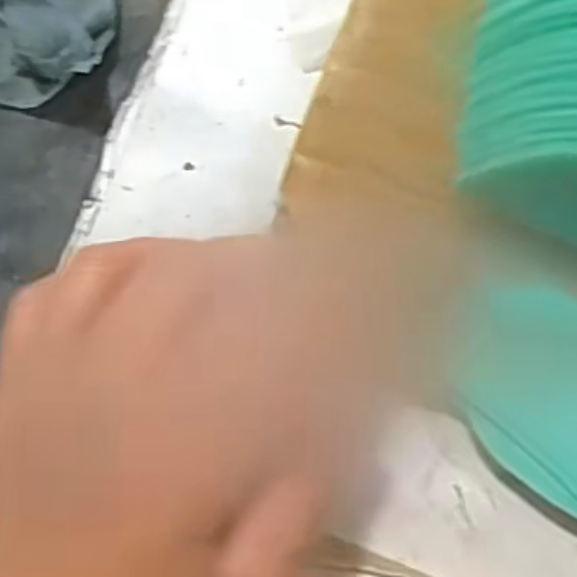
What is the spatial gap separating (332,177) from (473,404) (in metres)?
0.082

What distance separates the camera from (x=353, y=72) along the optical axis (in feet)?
0.897

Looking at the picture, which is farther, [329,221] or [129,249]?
[329,221]

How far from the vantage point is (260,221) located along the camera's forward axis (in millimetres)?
282

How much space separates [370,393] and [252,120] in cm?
9.5

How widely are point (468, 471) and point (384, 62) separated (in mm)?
132

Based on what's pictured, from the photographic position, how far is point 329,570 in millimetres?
267

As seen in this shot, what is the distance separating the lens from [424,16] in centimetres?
27.6

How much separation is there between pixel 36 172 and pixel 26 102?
0.078ft

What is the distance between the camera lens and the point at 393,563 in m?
0.271

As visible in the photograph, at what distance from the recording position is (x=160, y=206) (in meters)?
0.277

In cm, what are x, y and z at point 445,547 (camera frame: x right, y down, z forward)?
(4.8, 7.9, 27.3)

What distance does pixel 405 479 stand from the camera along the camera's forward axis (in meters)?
0.273

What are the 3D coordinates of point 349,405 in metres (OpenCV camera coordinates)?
(0.018, 0.036, 0.268)

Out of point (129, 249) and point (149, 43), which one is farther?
point (149, 43)

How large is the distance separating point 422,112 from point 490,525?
0.131 m

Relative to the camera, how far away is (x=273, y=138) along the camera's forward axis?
0.921ft

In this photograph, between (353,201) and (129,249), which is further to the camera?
(353,201)

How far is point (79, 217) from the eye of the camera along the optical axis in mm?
272

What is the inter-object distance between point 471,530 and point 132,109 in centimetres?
17.0

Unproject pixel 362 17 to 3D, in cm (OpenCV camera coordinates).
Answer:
(2.4, -8.7, 27.3)
